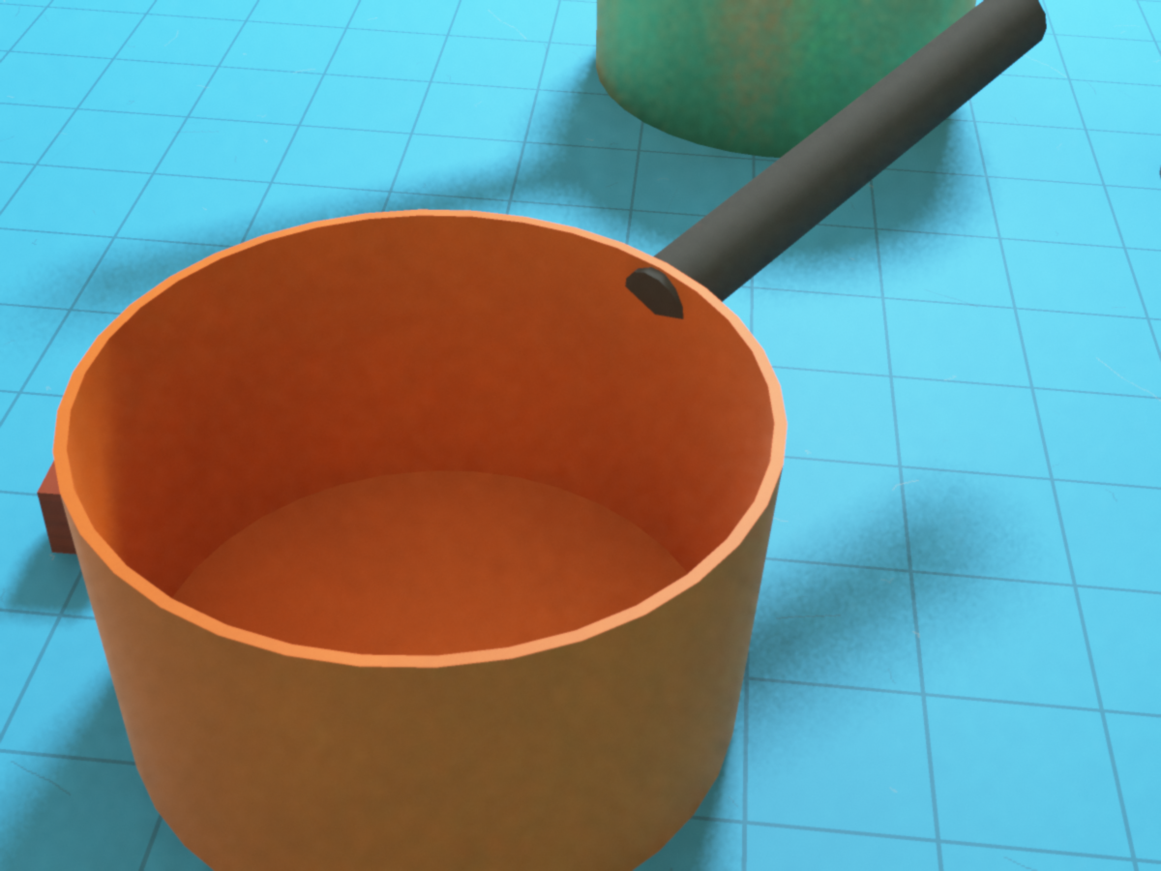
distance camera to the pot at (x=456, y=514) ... 47 centimetres.
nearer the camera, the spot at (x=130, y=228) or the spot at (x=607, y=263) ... The spot at (x=607, y=263).
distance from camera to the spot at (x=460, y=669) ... 30 centimetres.
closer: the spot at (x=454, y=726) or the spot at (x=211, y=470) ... The spot at (x=454, y=726).
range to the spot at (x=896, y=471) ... 50 centimetres.
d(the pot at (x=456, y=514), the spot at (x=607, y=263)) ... 10 centimetres.
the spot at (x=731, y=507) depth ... 41 centimetres.
